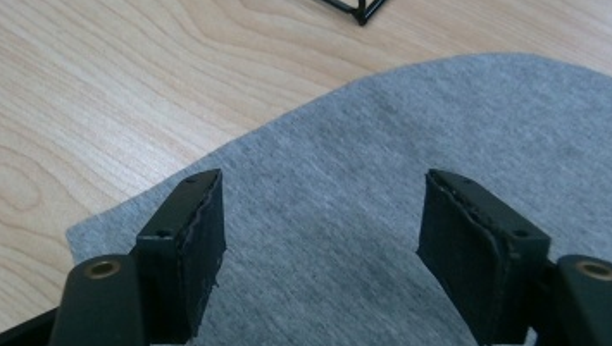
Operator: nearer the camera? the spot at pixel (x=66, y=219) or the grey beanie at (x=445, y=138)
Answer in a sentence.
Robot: Between the spot at pixel (x=66, y=219) and the grey beanie at (x=445, y=138), the one more in the foreground is the spot at pixel (x=66, y=219).
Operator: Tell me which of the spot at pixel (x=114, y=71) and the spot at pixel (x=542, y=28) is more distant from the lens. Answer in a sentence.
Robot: Of the spot at pixel (x=114, y=71) and the spot at pixel (x=542, y=28), the one sitting further away is the spot at pixel (x=542, y=28).
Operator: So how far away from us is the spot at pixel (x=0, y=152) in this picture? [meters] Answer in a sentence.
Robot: From the look of it, the spot at pixel (x=0, y=152) is 0.130 metres from the camera.
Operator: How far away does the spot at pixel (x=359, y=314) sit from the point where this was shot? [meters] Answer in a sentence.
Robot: The distance between the camera and the spot at pixel (x=359, y=314) comes out to 0.116 metres.
